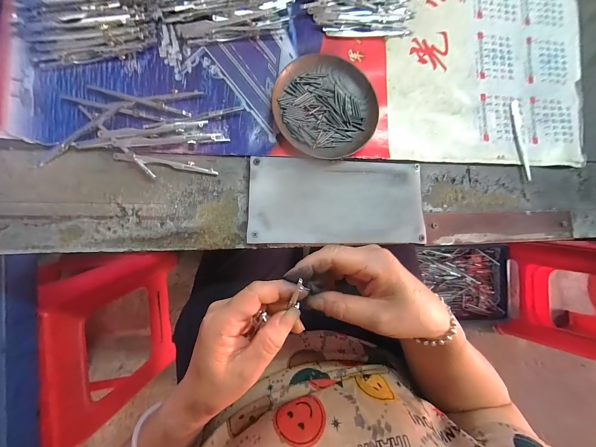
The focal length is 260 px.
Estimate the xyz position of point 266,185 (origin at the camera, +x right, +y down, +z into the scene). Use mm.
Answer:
(-34, -41, 273)

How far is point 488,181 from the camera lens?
0.321m

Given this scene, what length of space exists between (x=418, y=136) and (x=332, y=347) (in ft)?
0.938

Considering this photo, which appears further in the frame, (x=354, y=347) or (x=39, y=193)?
(x=354, y=347)

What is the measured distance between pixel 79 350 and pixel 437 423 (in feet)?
1.858

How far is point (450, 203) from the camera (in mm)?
312

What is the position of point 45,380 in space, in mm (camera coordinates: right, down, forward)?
(-396, 246, 399)

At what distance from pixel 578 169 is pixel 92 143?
1.913 ft

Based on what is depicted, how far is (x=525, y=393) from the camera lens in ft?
3.984

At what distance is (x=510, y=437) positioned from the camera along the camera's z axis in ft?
0.776

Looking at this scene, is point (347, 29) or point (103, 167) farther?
point (347, 29)

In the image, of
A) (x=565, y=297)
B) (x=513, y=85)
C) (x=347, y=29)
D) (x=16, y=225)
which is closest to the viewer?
(x=16, y=225)

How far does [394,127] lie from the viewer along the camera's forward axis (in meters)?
0.307

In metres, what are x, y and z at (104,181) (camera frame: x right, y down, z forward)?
(-0.199, -0.043, 0.263)

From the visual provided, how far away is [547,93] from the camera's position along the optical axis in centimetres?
34.3

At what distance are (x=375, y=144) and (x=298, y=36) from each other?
0.155 m

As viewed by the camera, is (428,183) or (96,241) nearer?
(96,241)

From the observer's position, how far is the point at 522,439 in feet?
0.776

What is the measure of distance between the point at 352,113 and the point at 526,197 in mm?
252

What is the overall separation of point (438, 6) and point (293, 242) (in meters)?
0.352

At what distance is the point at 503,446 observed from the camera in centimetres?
23.0

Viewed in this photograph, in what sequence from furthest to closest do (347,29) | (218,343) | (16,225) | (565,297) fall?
(565,297) → (347,29) → (16,225) → (218,343)

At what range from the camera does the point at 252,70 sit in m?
0.289
